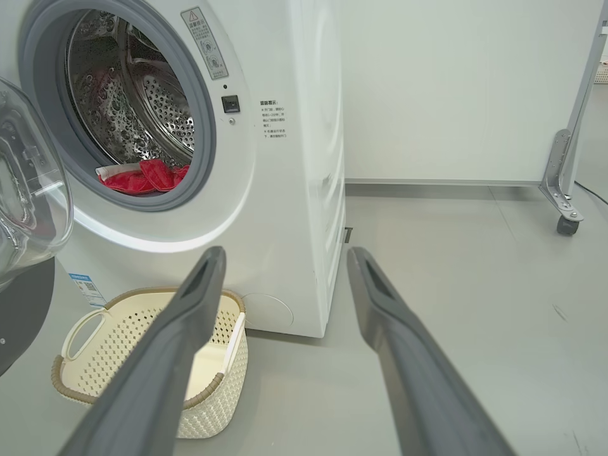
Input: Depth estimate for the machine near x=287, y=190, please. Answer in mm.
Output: 422 millimetres
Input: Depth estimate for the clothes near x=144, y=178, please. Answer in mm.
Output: 540 millimetres
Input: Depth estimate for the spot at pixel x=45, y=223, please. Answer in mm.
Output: 323 millimetres
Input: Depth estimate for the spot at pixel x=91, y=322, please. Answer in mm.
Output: 488 millimetres
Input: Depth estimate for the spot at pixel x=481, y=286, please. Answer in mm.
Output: 676 millimetres
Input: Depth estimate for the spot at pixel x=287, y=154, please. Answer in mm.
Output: 397 millimetres
